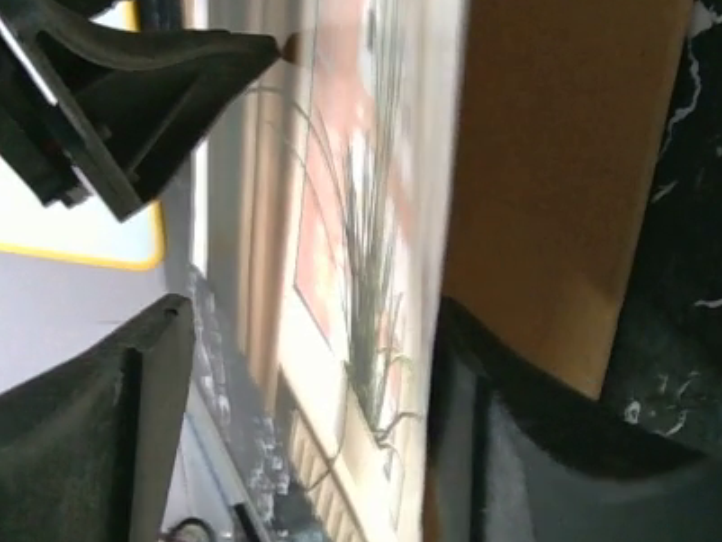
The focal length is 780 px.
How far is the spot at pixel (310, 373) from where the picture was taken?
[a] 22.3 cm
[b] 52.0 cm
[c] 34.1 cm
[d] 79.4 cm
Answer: c
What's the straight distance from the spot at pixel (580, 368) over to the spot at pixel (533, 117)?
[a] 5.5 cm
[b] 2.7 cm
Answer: a
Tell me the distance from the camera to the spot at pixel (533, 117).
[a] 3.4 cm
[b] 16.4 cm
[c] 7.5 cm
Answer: b
